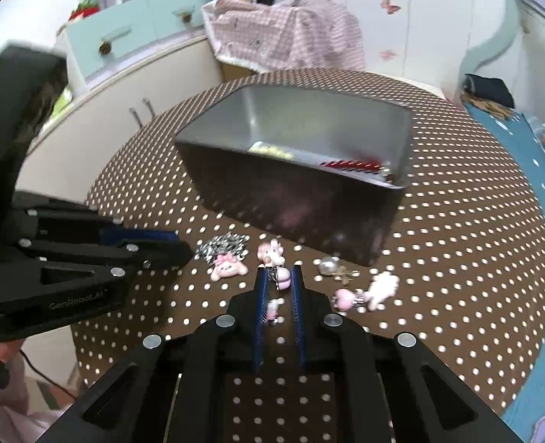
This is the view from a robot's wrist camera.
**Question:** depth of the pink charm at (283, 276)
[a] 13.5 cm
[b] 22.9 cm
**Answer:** a

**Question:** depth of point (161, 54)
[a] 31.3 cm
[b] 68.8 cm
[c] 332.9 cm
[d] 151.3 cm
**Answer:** b

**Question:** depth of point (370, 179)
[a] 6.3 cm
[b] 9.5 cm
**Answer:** b

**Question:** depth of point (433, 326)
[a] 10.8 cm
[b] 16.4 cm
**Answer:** a

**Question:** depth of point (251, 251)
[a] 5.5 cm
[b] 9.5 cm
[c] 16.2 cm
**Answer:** c

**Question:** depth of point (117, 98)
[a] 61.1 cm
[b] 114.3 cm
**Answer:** a

